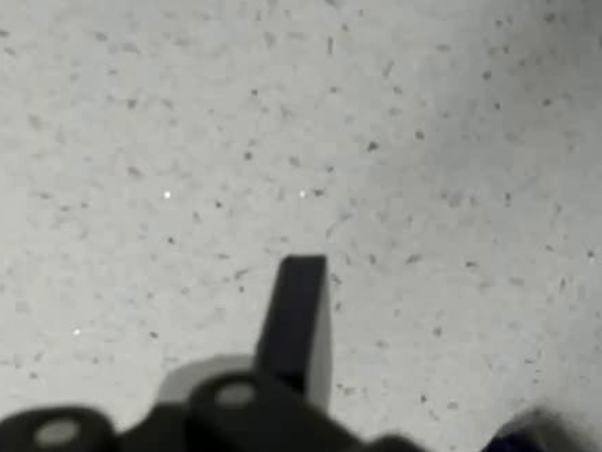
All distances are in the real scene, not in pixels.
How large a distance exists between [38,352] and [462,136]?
12.1cm

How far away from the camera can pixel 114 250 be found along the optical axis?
0.255 m

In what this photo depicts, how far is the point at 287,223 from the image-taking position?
0.253 metres

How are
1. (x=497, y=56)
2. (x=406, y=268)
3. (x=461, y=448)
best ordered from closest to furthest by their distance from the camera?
(x=497, y=56)
(x=406, y=268)
(x=461, y=448)

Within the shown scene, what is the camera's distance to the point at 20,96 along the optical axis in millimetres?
238

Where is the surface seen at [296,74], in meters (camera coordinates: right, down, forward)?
(-0.001, -0.035, 0.235)

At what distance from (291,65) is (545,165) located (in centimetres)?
6.8

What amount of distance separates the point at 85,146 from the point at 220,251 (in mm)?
41

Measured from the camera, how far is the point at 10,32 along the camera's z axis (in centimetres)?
23.1

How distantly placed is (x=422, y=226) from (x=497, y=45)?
0.050m

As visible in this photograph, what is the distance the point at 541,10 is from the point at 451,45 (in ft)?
0.074

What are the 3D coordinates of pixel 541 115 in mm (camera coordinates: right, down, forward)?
(59, -27, 240)

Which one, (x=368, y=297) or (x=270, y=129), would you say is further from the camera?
(x=368, y=297)

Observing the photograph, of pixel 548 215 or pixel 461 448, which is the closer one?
pixel 548 215

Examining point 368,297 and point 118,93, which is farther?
point 368,297

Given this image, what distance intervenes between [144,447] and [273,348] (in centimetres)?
1.9

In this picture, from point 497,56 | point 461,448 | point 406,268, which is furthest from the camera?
point 461,448

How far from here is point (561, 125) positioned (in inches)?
9.51

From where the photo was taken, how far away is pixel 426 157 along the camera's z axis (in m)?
0.245

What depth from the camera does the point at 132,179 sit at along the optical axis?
247 mm

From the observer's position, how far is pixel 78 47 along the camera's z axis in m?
0.233

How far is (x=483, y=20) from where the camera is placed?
230 mm

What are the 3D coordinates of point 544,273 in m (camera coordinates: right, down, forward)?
(0.064, 0.013, 0.260)
